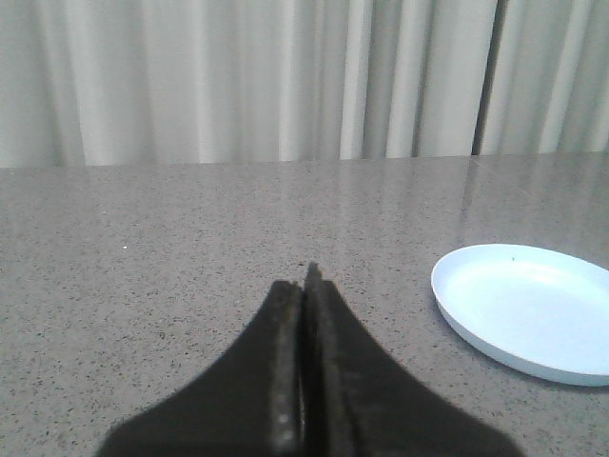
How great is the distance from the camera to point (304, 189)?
0.672 meters

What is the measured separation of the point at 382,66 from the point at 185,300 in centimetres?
54.3

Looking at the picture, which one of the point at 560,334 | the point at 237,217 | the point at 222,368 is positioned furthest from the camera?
the point at 237,217

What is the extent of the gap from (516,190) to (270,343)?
672mm

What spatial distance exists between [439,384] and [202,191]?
1.415 ft

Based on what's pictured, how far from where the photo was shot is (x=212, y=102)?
748 mm

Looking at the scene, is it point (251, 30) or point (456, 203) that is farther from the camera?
point (251, 30)

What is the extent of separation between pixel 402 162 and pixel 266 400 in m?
0.756

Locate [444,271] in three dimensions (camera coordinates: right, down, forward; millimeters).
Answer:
(130, 60, 438)

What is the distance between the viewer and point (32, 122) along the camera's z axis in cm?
72.6

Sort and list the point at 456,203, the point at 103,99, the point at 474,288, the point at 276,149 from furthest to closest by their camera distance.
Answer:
the point at 276,149
the point at 103,99
the point at 456,203
the point at 474,288

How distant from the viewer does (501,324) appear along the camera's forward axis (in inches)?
15.26

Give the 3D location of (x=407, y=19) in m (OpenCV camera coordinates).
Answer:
(0.163, -0.300, 0.750)

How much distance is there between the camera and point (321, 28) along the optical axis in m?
0.747

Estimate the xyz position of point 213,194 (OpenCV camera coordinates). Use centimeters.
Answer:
(-12.7, -1.8, 64.7)

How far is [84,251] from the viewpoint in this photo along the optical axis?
1.618ft

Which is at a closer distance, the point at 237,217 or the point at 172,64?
the point at 237,217

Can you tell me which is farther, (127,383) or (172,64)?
(172,64)

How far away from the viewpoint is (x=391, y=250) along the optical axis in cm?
50.5

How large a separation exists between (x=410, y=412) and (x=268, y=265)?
1.354 ft

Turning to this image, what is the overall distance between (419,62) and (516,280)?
0.459 m

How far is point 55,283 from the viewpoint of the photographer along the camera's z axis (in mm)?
437

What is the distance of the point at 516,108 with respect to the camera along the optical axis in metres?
0.848
